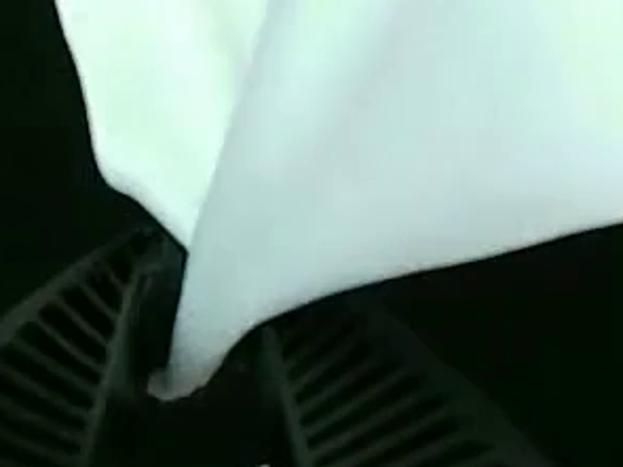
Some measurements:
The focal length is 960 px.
Input: Not the pixel distance, the real one: how far is pixel (x=330, y=351) from pixel (x=357, y=339)?
Output: approximately 0.4 cm
Input: Compare the depth of pixel (x=421, y=436) and pixel (x=588, y=339); which is closer to the camera?
Output: pixel (x=421, y=436)
Input: How do pixel (x=357, y=339) and pixel (x=68, y=256) compare, which is closer to the camera?
Output: pixel (x=357, y=339)
Input: If I drew a straight line from pixel (x=421, y=436) to pixel (x=588, y=339), how long would it be?
Output: approximately 15.2 cm
Input: Checking: how far is pixel (x=355, y=421) from my camera right now?
Output: approximately 9.7 cm
Input: How far is pixel (x=330, y=351) from where the picture was taken?
Output: approximately 10.8 cm
